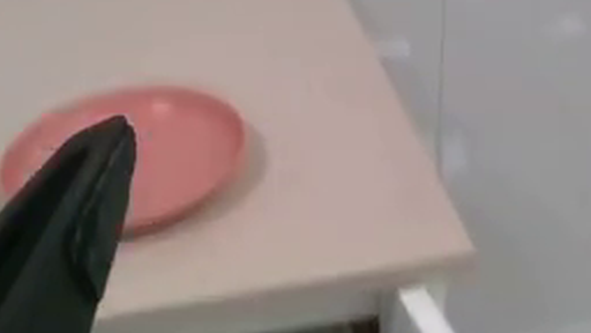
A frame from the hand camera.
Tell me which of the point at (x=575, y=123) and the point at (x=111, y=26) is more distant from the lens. the point at (x=575, y=123)
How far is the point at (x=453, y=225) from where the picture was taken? about 46.2 cm
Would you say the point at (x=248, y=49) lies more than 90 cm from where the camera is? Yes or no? no
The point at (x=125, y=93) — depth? about 60.3 cm
